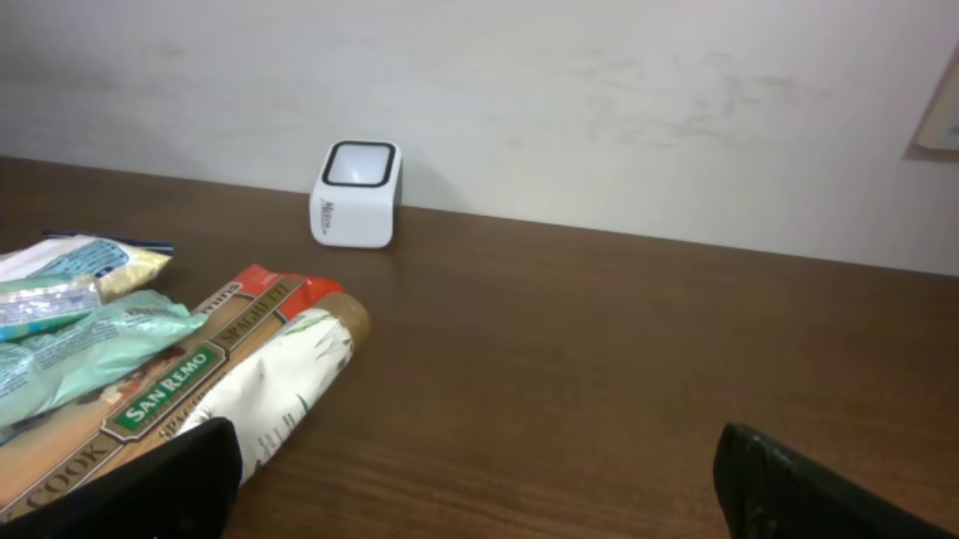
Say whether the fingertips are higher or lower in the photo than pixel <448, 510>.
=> In the photo, the fingertips appear higher than pixel <448, 510>.
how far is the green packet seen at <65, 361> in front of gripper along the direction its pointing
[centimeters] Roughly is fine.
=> 16 cm along the approach axis.
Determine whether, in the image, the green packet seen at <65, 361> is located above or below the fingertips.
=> In the image, the green packet seen at <65, 361> is above the fingertips.
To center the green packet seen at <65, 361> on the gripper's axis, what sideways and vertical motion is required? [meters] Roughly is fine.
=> Shift 0.24 m left and 0.09 m down.
